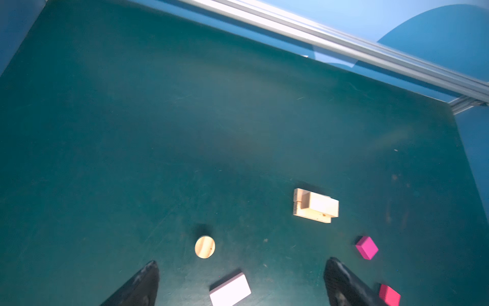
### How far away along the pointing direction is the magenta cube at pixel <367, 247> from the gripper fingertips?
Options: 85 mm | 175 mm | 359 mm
175 mm

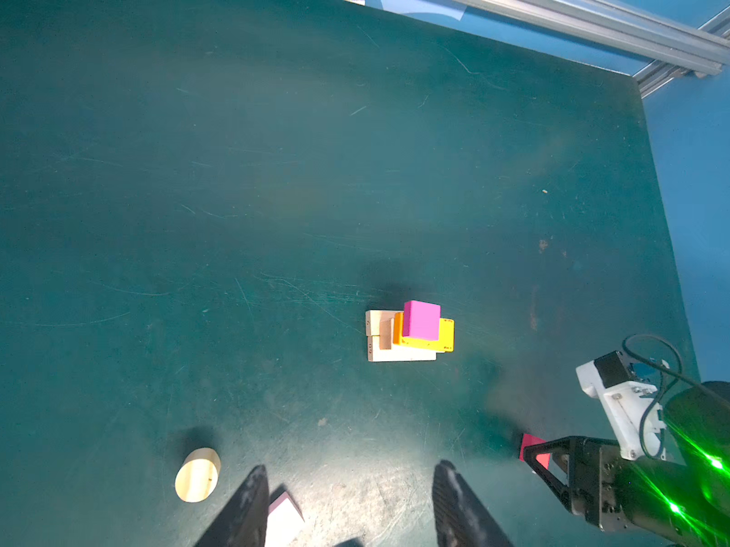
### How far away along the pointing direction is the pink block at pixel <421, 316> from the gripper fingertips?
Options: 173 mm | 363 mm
173 mm

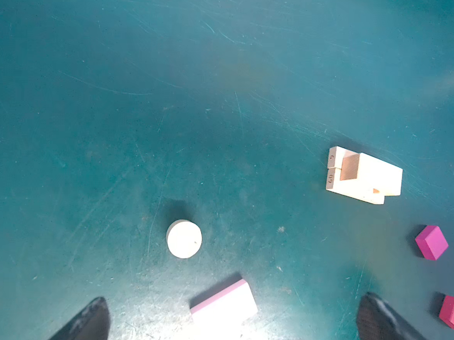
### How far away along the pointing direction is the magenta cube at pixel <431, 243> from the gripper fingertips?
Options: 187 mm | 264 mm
187 mm

